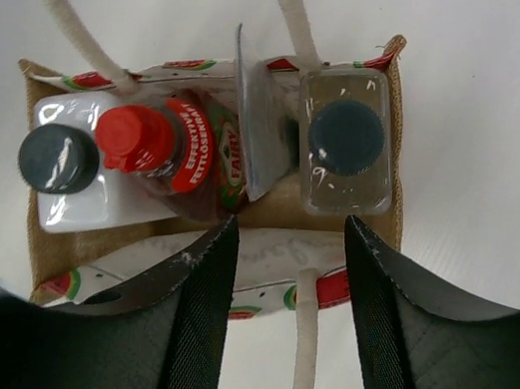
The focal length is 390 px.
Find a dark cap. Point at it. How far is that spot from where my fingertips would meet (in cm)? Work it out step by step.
Where the fingertips would meet: at (289, 222), depth ≈ 14.9 cm
Dark cap: at (58, 158), depth ≈ 18.9 cm
Forward = object depth − fingertip depth = 18.9 − 14.9 = 4.0 cm
Right of the fingertips ≈ -11.4 cm
Down from the fingertips ≈ -2.5 cm
Distance = √(forward² + right² + down²) = √(4.0² + (-11.4)² + (-2.5)²) = 12.3 cm
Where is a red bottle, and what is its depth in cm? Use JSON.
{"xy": [178, 143], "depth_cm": 19.0}
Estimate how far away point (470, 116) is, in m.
0.347
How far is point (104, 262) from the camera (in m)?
0.246
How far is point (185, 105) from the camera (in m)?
0.210
